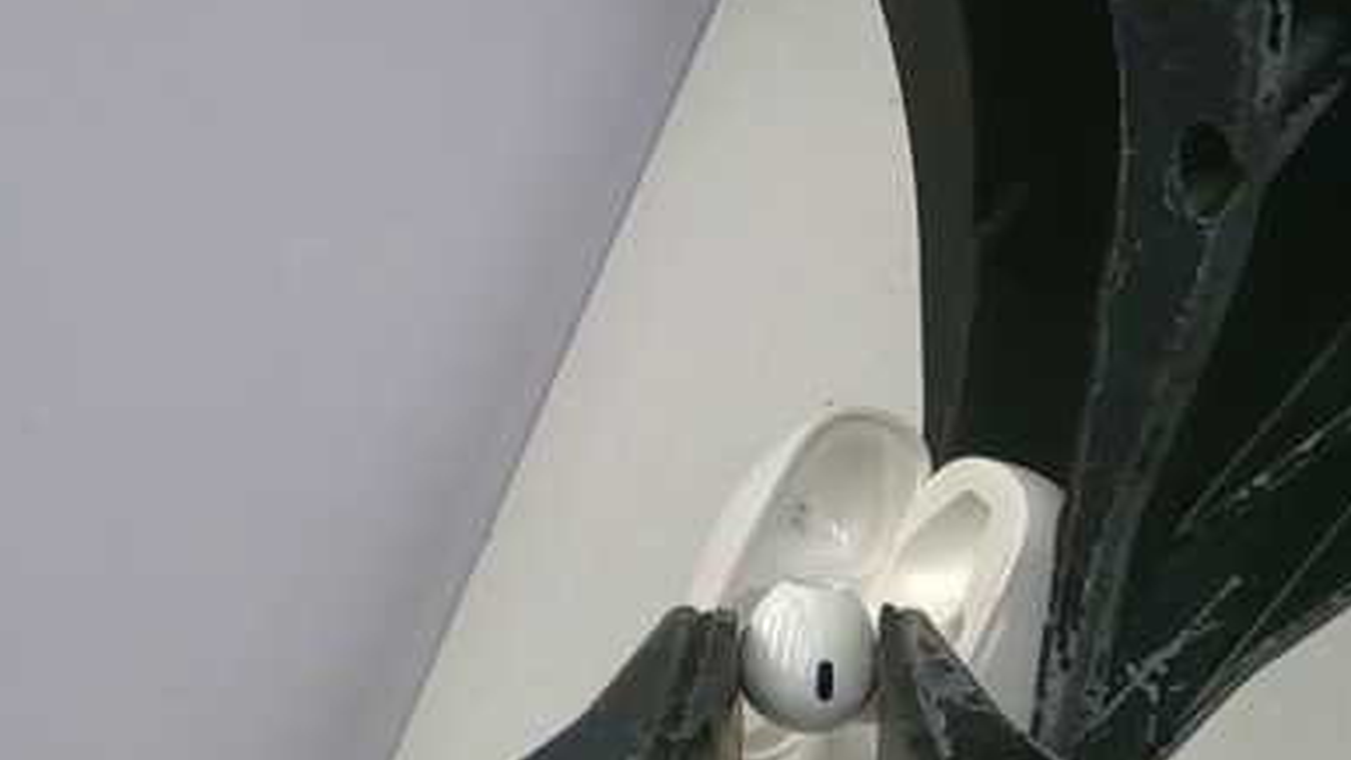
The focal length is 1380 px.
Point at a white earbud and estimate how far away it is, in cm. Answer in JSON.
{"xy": [810, 635], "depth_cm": 14.4}
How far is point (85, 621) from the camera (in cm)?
62.5
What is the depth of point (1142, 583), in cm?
15.6
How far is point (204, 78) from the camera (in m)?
0.671
